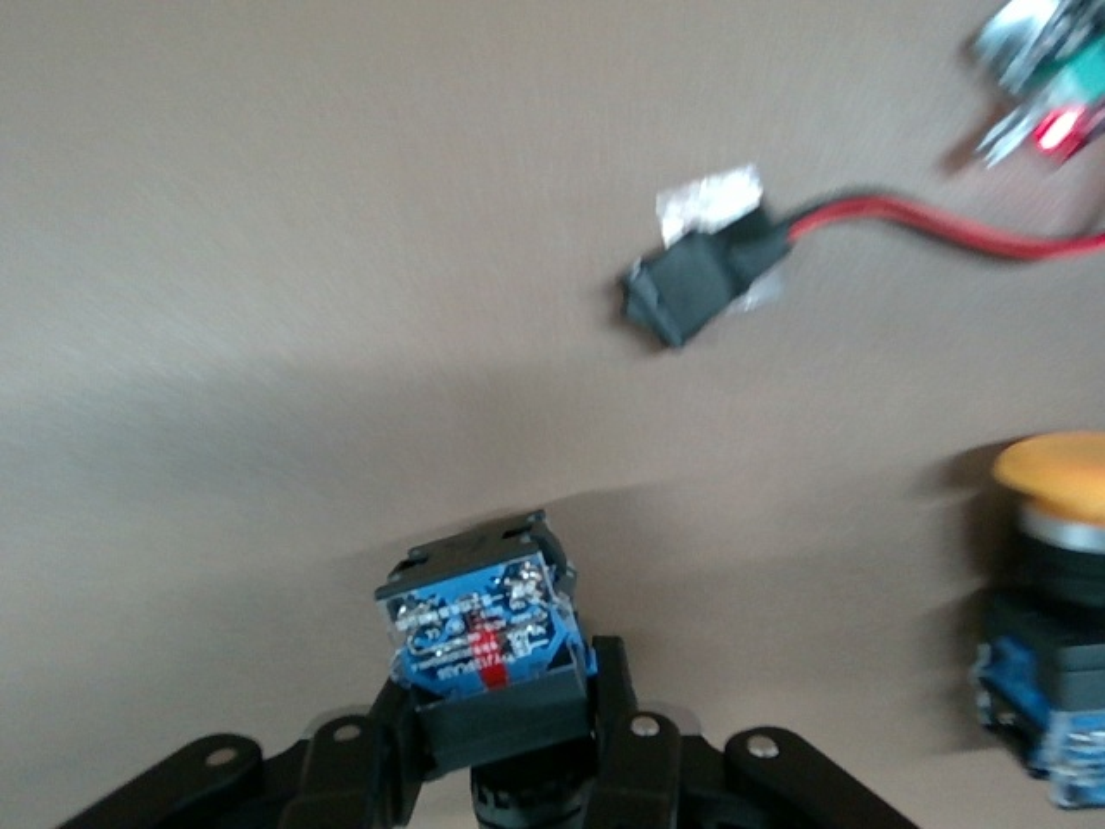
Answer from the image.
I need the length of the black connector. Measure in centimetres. 3.8
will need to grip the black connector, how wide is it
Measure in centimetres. 1.7
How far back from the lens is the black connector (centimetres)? 14.6
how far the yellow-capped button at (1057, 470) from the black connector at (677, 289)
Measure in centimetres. 9.1
